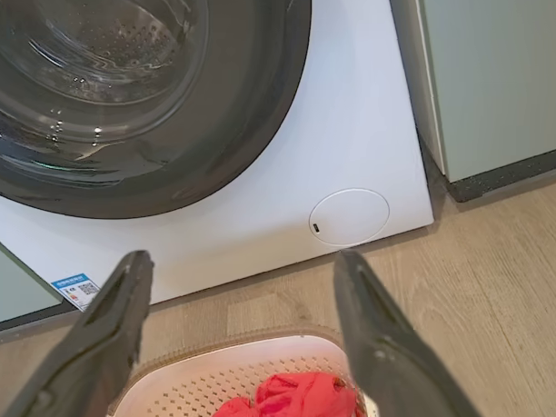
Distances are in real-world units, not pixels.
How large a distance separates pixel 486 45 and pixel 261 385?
1.543 ft

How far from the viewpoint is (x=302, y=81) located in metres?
0.51

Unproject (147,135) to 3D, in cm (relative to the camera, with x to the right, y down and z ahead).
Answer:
(-15.8, -8.7, 52.5)

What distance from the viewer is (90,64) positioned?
488 millimetres

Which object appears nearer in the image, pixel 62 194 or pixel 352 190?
pixel 62 194

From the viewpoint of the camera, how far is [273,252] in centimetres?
69.9

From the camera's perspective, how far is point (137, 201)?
561 millimetres

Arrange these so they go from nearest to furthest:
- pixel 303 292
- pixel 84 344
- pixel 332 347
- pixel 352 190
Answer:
pixel 84 344, pixel 332 347, pixel 352 190, pixel 303 292

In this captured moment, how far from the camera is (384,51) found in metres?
0.50

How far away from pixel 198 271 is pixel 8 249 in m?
0.30

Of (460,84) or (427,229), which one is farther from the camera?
(427,229)

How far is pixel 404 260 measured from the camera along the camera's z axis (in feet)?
2.27

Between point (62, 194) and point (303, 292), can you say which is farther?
point (303, 292)

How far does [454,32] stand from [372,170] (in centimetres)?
18.9

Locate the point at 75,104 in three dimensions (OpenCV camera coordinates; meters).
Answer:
(-0.246, -0.127, 0.519)

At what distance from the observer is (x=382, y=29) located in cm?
48.0

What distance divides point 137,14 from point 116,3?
0.078ft

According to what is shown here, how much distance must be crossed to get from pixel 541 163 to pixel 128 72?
55.9cm

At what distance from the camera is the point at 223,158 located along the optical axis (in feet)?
1.71

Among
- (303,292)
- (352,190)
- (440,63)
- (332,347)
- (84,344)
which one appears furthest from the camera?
(303,292)

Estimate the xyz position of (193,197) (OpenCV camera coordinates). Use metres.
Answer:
(-0.108, -0.013, 0.558)

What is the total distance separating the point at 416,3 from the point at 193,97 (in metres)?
0.26

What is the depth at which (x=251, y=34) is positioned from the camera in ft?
1.41
